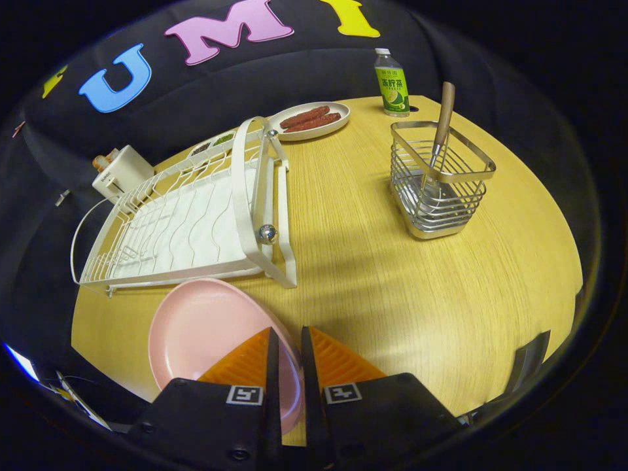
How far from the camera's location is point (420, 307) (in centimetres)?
17.6

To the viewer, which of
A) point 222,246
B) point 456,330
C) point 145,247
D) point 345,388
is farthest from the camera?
point 145,247

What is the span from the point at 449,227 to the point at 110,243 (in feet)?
2.42

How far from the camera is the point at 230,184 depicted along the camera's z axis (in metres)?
0.35

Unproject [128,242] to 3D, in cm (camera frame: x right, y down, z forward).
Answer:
(-40.6, 1.2, 34.2)

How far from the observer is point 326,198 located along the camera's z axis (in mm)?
286

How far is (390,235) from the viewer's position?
0.23 metres

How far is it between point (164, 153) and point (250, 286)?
74.6 cm

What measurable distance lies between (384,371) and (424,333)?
0.05m

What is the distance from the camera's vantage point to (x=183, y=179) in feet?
1.42

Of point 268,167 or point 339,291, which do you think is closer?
point 339,291

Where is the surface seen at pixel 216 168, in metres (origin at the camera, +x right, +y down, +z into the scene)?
(-0.205, -0.169, 0.406)

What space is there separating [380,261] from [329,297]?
6.8cm

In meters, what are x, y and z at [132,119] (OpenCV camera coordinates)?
(-0.610, -0.490, 0.424)

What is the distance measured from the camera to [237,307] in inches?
7.25

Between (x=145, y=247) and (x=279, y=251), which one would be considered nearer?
(x=279, y=251)

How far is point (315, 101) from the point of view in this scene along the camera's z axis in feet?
1.90

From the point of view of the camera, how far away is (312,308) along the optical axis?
0.20 meters

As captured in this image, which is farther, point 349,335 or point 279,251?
point 279,251

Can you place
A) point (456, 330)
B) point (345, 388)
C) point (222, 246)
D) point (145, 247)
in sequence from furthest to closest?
point (145, 247) > point (222, 246) > point (456, 330) > point (345, 388)

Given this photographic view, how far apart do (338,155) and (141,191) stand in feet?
1.39

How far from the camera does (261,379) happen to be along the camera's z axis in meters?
0.08

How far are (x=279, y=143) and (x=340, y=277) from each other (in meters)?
0.25
